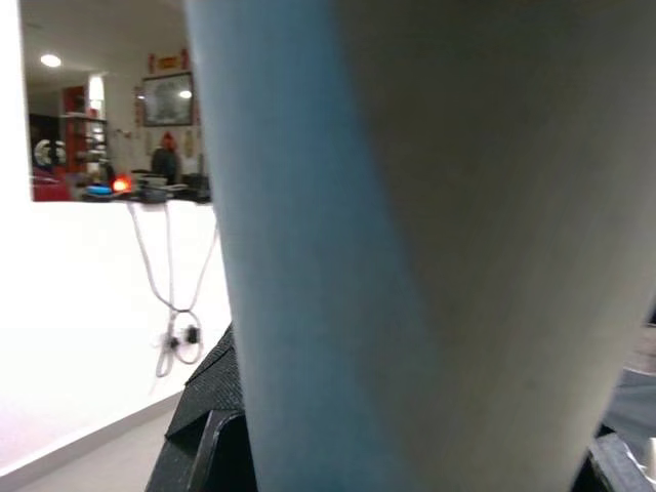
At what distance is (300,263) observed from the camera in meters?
0.050

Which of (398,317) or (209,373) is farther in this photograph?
(209,373)

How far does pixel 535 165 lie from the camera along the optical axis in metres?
0.044

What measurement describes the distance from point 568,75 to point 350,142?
2.3cm

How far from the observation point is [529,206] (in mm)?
45

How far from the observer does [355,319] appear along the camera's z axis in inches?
1.99

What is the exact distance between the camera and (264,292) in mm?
54

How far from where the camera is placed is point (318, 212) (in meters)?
0.047

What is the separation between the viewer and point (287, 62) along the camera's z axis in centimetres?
4.3

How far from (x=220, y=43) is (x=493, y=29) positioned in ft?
0.094

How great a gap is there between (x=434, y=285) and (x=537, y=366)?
0.018 meters

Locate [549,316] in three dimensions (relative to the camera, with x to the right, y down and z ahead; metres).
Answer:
(0.027, 0.009, 0.050)

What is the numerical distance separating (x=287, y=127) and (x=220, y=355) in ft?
0.164

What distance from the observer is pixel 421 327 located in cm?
5.0

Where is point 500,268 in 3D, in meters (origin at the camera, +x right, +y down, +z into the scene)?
(0.020, 0.003, 0.047)

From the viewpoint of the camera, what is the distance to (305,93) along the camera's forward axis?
0.143ft

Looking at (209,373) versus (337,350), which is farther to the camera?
(209,373)

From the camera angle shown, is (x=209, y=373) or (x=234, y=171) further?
(x=209, y=373)

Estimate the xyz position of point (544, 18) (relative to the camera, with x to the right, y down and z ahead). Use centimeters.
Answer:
(2.1, -2.2, 4.0)

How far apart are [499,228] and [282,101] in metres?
0.027
